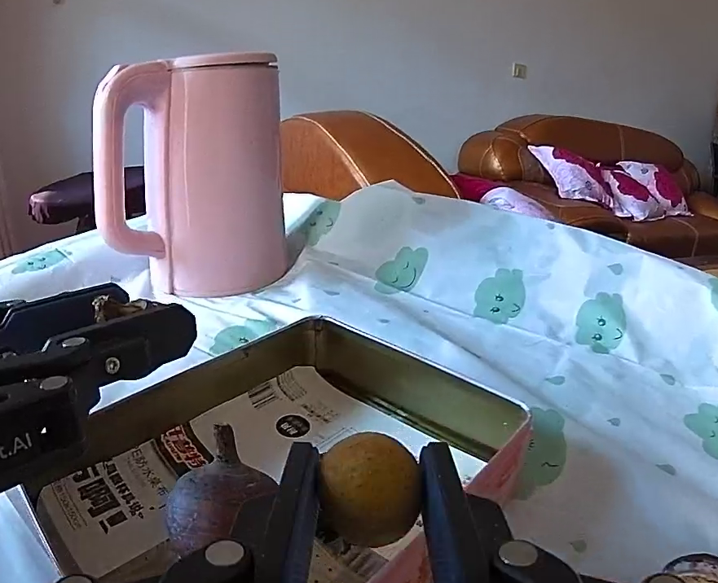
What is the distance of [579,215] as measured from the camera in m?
2.090

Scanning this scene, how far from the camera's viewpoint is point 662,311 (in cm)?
36.6

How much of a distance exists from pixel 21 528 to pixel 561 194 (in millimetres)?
2460

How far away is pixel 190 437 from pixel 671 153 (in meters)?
3.814

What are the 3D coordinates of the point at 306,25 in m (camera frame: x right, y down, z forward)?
(-0.257, -1.318, 2.215)

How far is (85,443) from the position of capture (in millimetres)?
102

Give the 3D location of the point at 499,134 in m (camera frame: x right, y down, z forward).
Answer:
(0.782, -0.892, 2.650)

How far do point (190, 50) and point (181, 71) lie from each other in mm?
2041

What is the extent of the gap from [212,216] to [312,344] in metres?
0.176

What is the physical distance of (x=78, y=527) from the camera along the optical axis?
0.618ft

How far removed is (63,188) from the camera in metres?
1.683

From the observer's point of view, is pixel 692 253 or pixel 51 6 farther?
pixel 692 253

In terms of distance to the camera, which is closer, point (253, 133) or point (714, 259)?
point (253, 133)

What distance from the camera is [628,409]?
0.294m

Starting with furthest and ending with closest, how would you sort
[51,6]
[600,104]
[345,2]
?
[600,104]
[345,2]
[51,6]

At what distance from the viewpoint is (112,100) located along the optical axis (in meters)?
0.339

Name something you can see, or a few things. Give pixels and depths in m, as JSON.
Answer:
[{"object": "purple fruit", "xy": [217, 501], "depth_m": 0.166}, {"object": "yellow-brown round fruit", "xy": [369, 489], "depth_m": 0.102}]

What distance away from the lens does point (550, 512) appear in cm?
21.8
